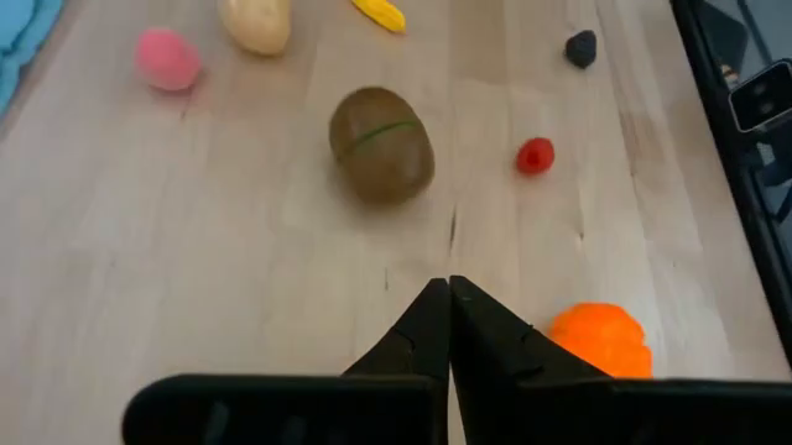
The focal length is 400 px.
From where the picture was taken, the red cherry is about 254 mm away.
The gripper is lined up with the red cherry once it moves 77 mm right and 13 mm up.
